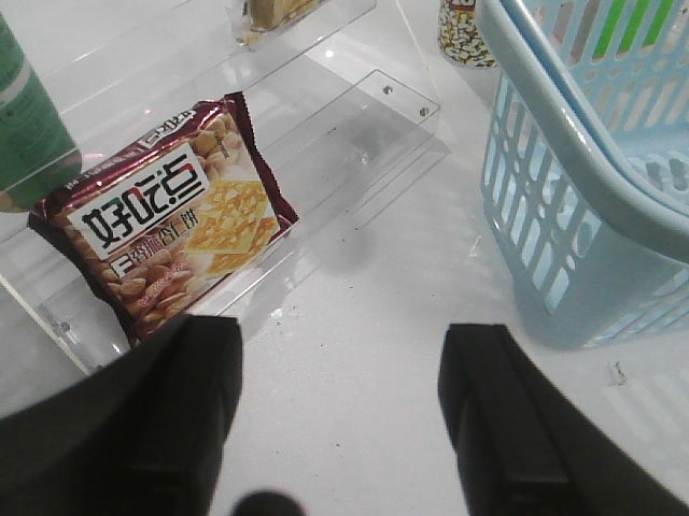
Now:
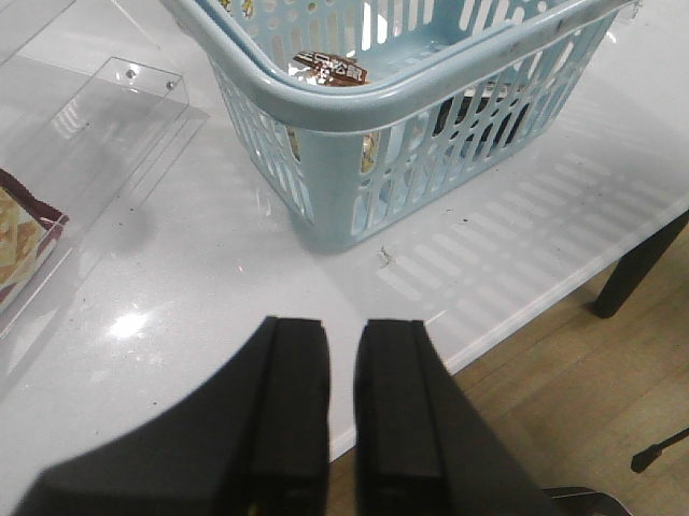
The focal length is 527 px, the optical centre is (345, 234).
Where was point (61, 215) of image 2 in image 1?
[297, 218]
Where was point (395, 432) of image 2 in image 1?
on the gripper
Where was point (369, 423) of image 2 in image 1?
on the gripper
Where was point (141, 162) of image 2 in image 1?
[375, 182]
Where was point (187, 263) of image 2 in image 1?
[398, 304]
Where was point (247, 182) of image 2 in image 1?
[475, 235]
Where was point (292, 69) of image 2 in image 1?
hidden
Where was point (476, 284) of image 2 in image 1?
out of view
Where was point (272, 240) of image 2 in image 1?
[490, 309]
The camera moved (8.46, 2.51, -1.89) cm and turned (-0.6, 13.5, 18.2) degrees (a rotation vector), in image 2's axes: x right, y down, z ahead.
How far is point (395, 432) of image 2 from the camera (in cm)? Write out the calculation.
In image 1: it moves with the camera, so can't triangulate
Depth by eye ≈ 7.7 cm
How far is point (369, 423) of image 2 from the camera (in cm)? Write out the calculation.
In image 1: it moves with the camera, so can't triangulate
Depth by eye ≈ 8.0 cm
